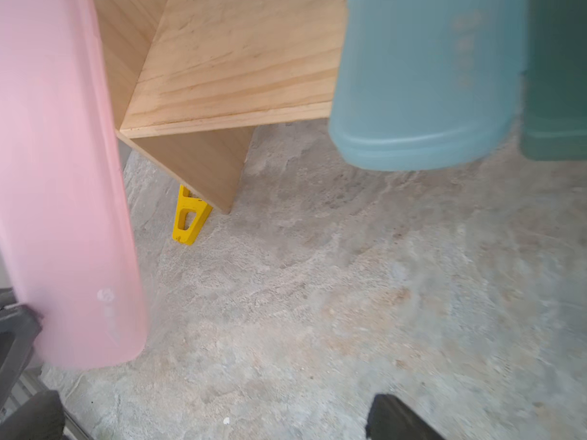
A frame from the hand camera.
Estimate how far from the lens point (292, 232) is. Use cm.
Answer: about 43.5 cm
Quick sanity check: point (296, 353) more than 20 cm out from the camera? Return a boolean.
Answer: true
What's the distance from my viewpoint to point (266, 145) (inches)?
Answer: about 19.8 in
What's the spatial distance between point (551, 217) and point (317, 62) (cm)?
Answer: about 25.3 cm
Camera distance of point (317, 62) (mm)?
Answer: about 226 mm
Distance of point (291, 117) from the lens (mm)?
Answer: about 230 mm
